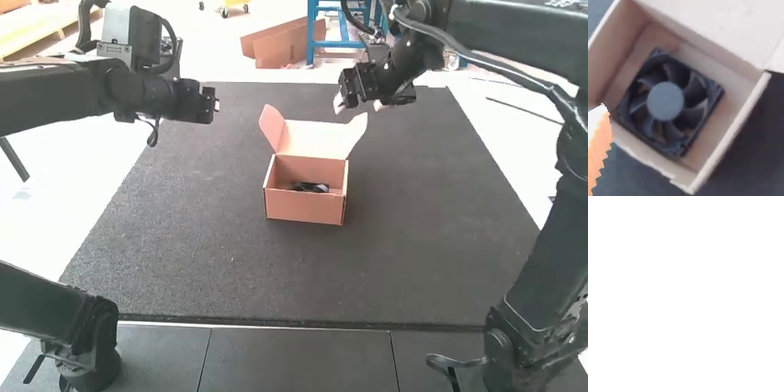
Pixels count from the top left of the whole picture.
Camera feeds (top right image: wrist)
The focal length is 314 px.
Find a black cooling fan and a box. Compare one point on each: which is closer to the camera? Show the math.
Black cooling fan: at (669, 101), depth ≈ 33.1 cm
Box: at (705, 38), depth ≈ 28.4 cm
Comparison: 28.4 < 33.1
Closer: box
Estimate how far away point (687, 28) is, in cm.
28.6
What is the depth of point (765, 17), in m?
0.27
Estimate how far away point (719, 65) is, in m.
0.36
